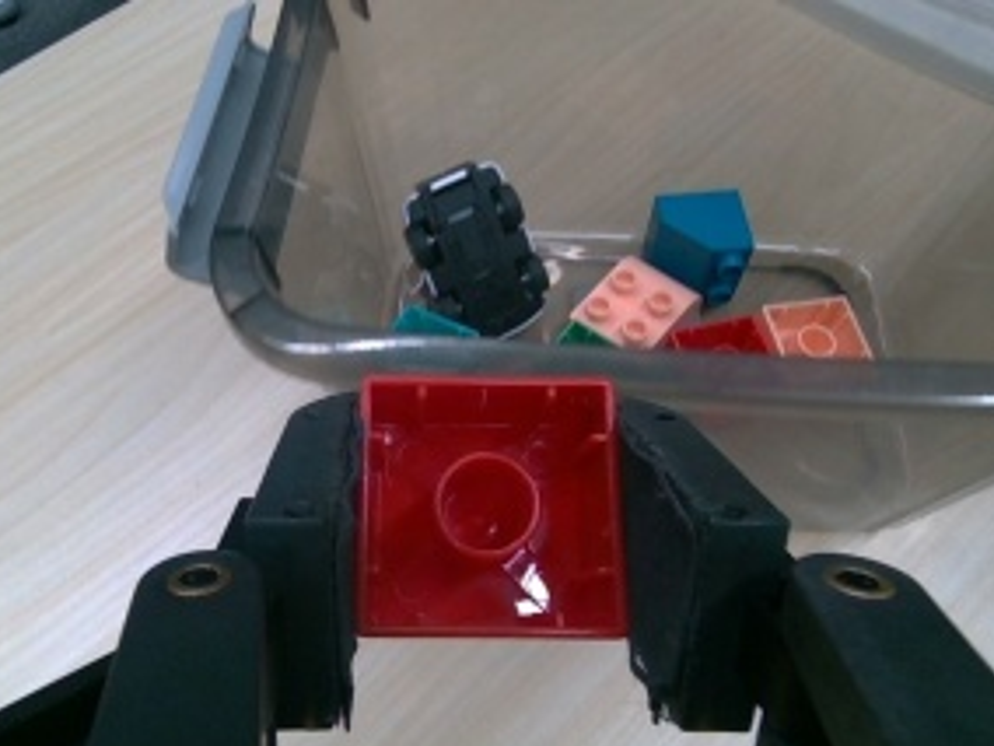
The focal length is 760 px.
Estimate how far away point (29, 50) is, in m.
1.415
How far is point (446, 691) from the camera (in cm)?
24.9
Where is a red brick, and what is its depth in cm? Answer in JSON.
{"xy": [488, 509], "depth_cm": 10.4}
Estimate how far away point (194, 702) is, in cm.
5.8
